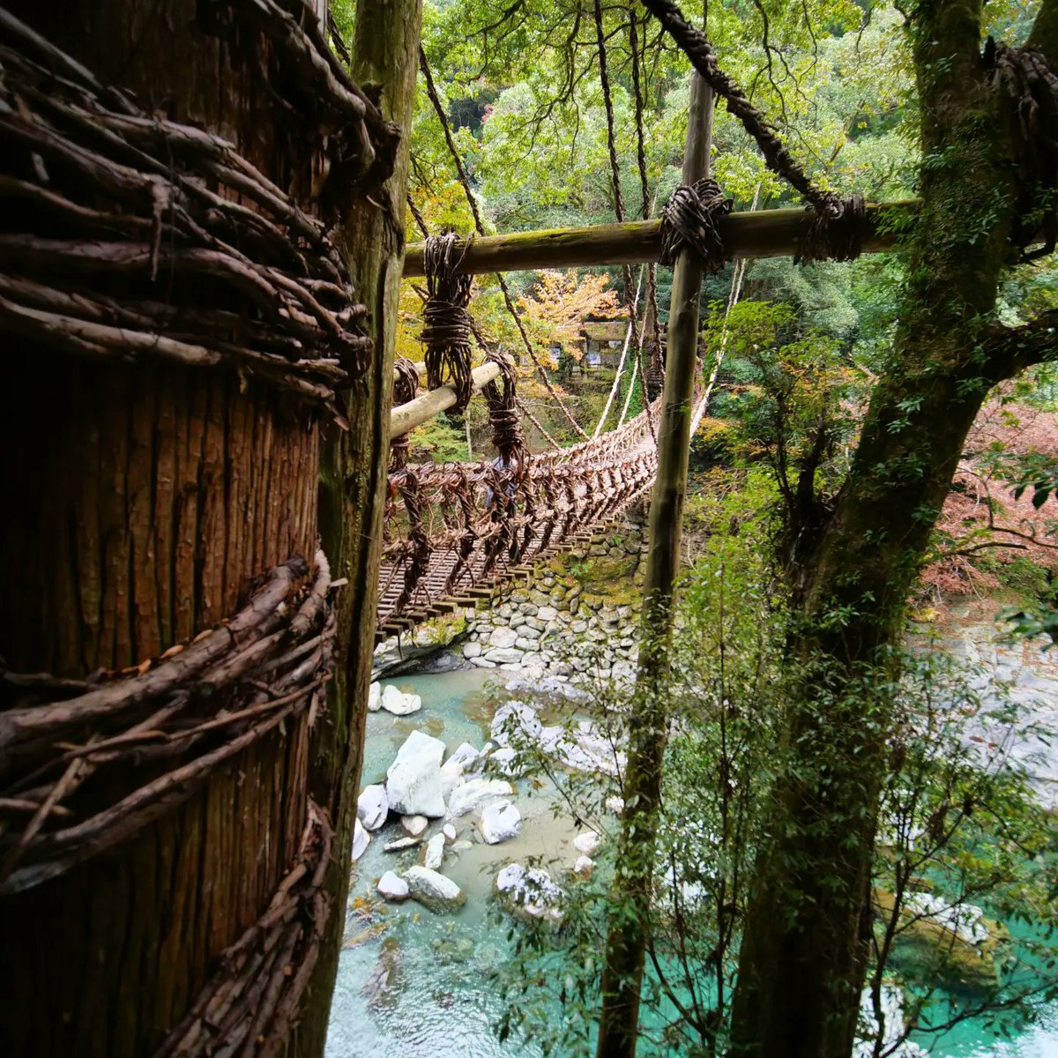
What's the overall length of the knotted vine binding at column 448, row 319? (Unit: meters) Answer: approximately 1.26 m
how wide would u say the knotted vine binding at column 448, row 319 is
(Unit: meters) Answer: approximately 0.32 m
